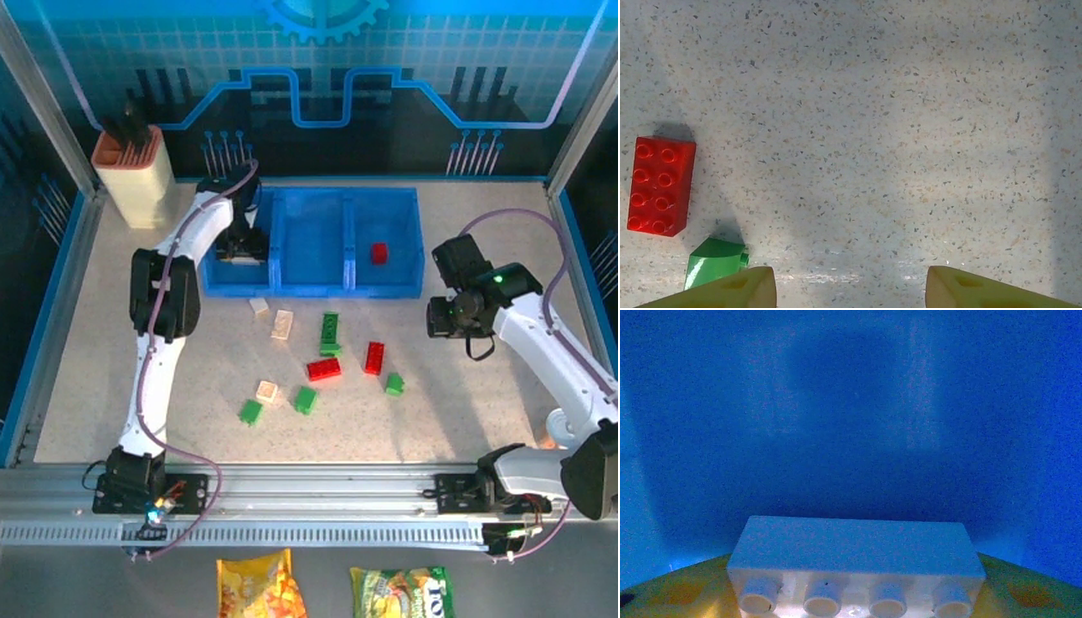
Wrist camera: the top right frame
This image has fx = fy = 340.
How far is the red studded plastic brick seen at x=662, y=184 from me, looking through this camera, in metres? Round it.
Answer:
approx. 0.21 metres
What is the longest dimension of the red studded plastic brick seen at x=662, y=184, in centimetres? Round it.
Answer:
approx. 6 centimetres
